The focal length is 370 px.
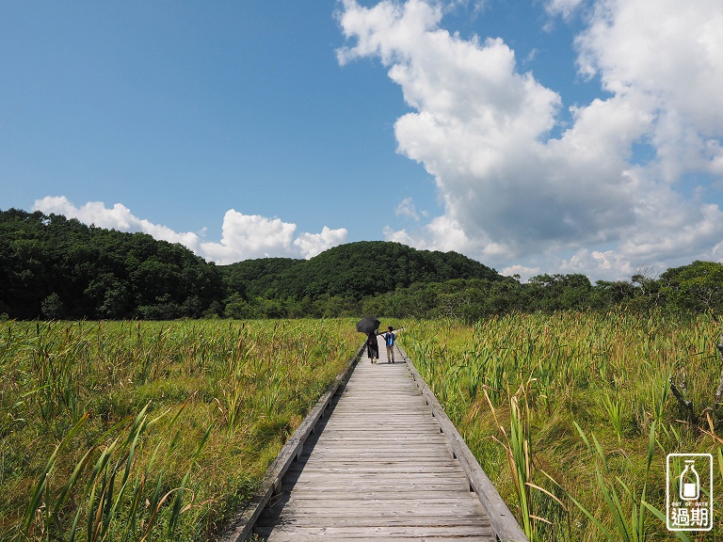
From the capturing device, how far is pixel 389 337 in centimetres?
1173

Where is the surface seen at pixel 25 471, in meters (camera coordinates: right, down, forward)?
(-2.89, 1.73, 3.16)

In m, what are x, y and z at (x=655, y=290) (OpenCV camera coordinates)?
(16.36, 1.07, 20.38)

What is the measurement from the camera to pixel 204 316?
140 feet

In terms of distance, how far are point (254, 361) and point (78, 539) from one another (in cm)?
530

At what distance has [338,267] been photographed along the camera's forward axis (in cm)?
6719

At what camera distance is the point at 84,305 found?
43.6 m

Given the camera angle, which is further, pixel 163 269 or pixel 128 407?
pixel 163 269

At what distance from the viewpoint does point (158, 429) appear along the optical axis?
15.1 feet

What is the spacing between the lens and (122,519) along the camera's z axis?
256 centimetres

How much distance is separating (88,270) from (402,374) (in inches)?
1901

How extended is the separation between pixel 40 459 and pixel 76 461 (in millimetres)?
296

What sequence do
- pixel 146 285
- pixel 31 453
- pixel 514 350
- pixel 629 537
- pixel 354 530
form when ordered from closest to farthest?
pixel 629 537, pixel 354 530, pixel 31 453, pixel 514 350, pixel 146 285

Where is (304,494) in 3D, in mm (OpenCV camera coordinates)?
(-517, 2031, 3328)

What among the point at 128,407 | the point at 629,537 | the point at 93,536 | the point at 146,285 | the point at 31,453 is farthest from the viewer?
the point at 146,285

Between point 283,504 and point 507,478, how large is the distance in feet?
6.60

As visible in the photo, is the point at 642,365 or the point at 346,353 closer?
the point at 642,365

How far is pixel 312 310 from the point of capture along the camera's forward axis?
161ft

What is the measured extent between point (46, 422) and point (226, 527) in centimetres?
287

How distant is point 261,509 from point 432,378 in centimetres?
475

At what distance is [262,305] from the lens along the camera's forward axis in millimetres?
49000

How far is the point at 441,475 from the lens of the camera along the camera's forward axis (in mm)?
3697

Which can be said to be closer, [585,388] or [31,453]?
[31,453]
